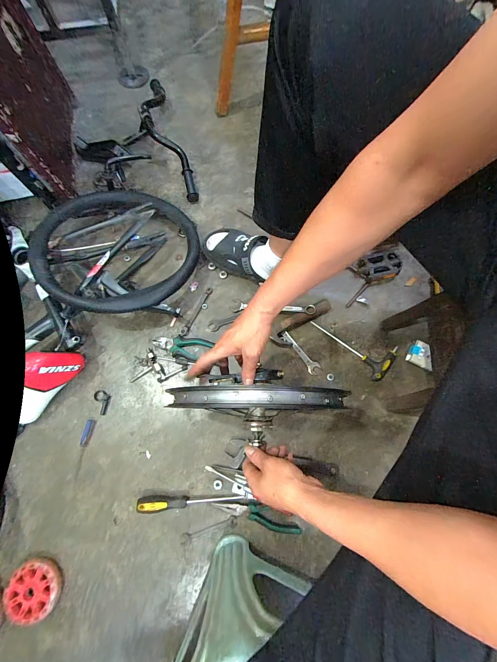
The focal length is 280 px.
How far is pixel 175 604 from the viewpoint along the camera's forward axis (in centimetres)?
53.8

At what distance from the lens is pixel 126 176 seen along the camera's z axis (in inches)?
32.10

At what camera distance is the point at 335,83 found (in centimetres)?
30.3

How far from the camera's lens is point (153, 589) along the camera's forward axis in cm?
54.6

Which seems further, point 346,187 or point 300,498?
point 300,498

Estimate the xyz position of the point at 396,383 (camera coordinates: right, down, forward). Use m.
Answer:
(0.347, 0.124, 0.649)

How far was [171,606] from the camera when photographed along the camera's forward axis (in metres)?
0.54

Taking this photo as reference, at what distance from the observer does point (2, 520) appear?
1.891 feet

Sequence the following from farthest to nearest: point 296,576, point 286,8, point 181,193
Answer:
point 181,193, point 296,576, point 286,8

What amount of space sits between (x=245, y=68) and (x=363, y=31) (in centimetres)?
94.7

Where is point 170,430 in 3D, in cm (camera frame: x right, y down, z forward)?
(-17.7, 22.5, 62.5)

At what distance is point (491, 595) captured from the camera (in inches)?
8.55

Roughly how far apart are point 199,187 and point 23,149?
40.7 centimetres

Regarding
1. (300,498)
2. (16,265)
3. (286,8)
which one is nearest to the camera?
(286,8)

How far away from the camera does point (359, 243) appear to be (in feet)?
1.02

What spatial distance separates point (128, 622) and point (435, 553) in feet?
2.03

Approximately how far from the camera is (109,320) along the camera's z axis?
696 millimetres

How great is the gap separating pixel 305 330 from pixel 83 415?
21.92 inches

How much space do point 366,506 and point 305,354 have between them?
38.4 cm

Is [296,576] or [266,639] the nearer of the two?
[266,639]

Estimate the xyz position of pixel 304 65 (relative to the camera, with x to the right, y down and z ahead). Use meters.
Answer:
(0.059, -0.279, 0.291)

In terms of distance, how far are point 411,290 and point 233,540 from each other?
0.71 meters
